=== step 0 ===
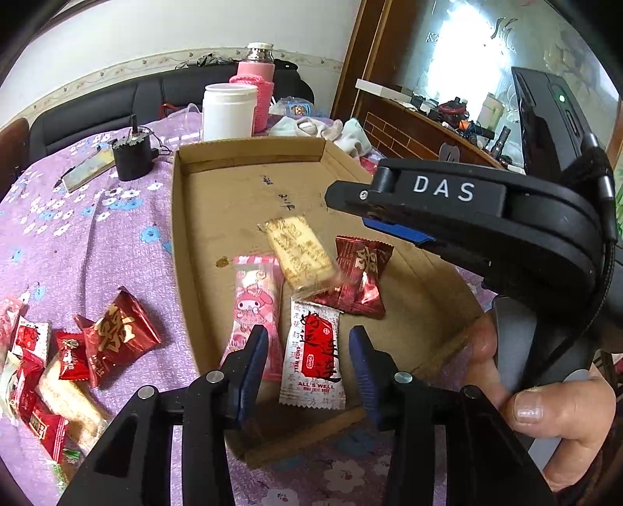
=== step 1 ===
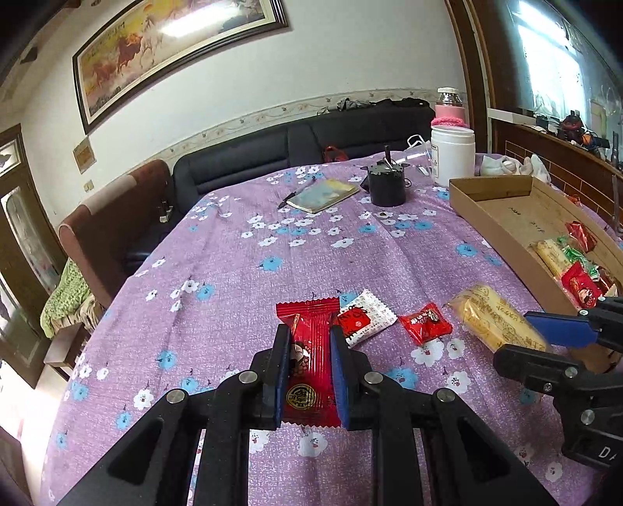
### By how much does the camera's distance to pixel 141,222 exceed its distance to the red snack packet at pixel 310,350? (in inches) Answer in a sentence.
It's 42.5 inches deeper.

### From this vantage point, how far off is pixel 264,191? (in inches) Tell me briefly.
Approximately 19.7 inches.

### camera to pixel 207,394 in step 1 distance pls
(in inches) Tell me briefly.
Looks like 2.8 inches.

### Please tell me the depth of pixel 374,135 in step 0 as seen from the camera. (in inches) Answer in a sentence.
It's about 41.5 inches away.

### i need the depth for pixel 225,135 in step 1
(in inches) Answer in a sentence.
The depth is 55.9 inches.

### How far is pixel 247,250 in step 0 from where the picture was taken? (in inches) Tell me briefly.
Close to 7.6 inches.

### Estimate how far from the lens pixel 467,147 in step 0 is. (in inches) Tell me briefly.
Around 24.4 inches.

